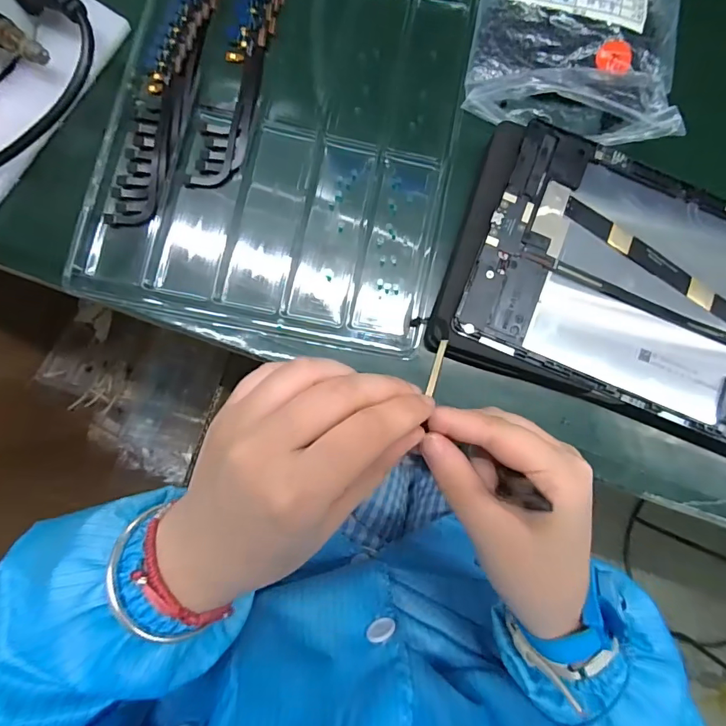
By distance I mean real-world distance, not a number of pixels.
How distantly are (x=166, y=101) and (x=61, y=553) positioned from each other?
0.867 ft

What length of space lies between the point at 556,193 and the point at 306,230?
0.531ft

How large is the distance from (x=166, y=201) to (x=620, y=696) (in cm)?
37.0

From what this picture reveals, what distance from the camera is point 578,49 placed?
278mm

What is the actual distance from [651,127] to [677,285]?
0.105 metres

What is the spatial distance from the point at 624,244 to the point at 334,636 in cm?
31.5

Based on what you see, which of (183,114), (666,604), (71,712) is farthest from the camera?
(666,604)

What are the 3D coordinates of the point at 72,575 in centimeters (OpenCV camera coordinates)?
(-12.4, 9.0, 21.3)

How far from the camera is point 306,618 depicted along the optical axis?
0.315m

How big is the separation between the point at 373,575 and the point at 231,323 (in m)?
0.213

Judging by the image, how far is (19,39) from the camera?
0.868ft

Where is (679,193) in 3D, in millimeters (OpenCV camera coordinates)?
(205, -111, 259)

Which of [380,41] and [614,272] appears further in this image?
[380,41]

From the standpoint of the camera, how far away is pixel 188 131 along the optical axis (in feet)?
0.942

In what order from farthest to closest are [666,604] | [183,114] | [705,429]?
1. [666,604]
2. [183,114]
3. [705,429]

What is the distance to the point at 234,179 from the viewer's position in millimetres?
288

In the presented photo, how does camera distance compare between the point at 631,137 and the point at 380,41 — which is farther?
the point at 380,41

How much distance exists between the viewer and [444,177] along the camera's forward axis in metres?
0.287

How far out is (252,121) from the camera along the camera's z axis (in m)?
0.287

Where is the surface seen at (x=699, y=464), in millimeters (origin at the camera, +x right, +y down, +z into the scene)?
(228, 67, 281)

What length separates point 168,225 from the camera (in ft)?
0.943

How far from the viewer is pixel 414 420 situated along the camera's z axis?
18.4cm

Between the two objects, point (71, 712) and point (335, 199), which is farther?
point (335, 199)
